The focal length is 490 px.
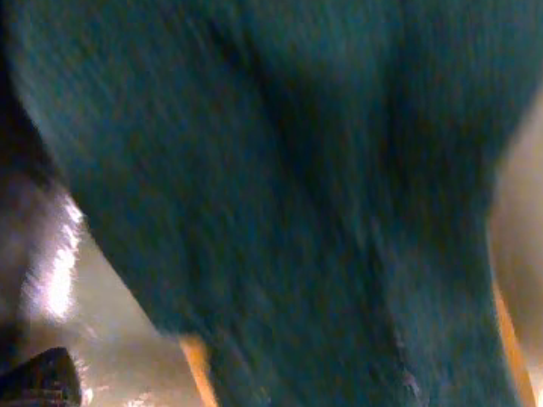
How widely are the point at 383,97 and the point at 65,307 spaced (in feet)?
0.243

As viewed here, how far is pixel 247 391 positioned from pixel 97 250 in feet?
0.135

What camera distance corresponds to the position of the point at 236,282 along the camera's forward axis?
0.096m

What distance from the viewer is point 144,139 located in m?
0.092

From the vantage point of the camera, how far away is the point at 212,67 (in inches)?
3.47

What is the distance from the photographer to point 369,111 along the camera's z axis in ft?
0.283

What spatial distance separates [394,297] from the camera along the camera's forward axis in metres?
0.093

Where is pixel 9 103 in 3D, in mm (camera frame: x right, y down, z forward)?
(-44, -17, 87)

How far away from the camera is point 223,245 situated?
9.5 centimetres

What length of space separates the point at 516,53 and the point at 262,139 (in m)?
0.049

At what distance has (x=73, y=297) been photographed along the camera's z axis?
0.333 feet

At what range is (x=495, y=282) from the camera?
96 millimetres

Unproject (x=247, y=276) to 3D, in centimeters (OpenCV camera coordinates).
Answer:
(-0.4, 1.4, 9.5)

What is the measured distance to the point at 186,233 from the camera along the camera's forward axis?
0.095 metres

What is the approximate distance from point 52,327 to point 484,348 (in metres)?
0.087

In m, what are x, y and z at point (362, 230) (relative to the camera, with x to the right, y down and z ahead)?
(0.017, 0.005, 0.091)

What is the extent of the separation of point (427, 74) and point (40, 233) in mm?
79
